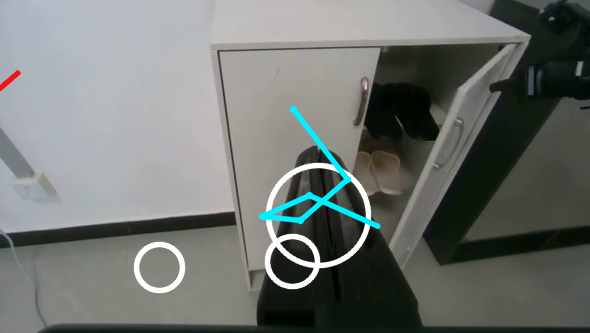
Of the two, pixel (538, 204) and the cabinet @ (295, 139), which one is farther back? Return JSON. {"result": "pixel (538, 204)"}
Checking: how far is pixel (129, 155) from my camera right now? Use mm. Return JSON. {"result_mm": 838}
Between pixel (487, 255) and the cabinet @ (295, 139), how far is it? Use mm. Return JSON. {"result_mm": 963}
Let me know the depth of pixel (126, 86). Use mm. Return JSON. {"result_mm": 706}
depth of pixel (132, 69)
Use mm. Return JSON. {"result_mm": 681}
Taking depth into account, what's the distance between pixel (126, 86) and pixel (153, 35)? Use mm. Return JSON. {"result_mm": 145}
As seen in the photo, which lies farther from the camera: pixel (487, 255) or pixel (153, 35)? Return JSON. {"result": "pixel (487, 255)"}
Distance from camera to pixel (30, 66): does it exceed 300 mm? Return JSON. {"result": true}
